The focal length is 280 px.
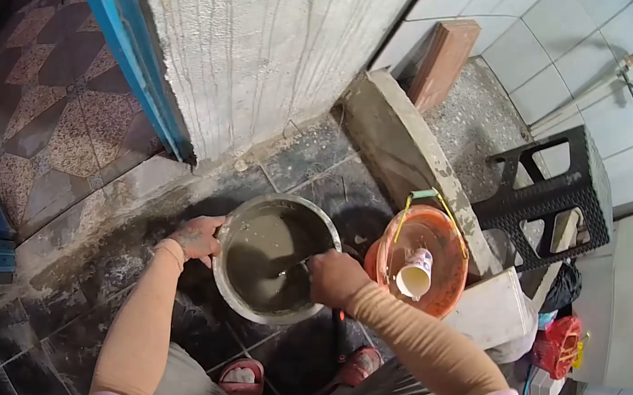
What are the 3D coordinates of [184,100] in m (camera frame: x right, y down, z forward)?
(-0.195, -0.151, 0.373)

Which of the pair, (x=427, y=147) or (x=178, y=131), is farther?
(x=427, y=147)

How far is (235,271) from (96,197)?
0.42 meters

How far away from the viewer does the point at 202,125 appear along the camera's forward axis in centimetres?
47.4

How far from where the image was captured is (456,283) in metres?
0.67

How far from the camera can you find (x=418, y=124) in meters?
0.71

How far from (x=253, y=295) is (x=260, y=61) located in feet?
1.61

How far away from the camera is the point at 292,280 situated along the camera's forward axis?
62.8 centimetres

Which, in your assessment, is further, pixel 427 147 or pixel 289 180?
pixel 289 180

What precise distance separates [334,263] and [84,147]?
2.479 ft

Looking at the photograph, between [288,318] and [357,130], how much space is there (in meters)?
0.60

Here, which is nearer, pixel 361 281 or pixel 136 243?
pixel 361 281

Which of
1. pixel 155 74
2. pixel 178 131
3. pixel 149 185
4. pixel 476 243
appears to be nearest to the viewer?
pixel 155 74

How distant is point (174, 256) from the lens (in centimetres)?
37.4

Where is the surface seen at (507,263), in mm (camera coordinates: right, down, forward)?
(755, 234, 883)

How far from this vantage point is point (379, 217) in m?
0.84

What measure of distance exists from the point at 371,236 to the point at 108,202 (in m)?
0.74

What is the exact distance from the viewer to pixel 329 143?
2.784ft

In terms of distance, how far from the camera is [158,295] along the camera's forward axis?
0.32 meters

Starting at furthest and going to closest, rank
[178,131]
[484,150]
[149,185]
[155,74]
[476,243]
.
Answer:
[484,150], [476,243], [149,185], [178,131], [155,74]

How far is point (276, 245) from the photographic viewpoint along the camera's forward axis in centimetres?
63.6

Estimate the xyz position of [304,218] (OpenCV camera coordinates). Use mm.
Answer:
(-26, 44, 596)

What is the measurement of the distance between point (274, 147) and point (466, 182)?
2.192 ft
